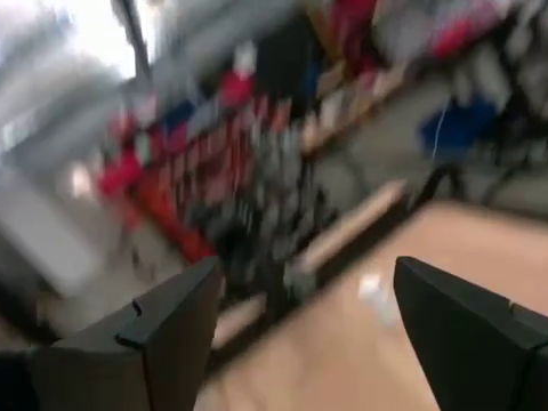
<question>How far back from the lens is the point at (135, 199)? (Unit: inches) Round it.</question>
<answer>107 in</answer>
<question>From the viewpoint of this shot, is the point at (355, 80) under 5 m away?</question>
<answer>yes</answer>
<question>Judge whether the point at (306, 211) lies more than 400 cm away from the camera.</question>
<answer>no</answer>
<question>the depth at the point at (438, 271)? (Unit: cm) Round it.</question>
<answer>9 cm</answer>
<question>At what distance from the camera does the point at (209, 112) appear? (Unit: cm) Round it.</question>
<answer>260 cm</answer>
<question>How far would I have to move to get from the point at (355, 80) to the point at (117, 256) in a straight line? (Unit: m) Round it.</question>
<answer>2.89 m</answer>
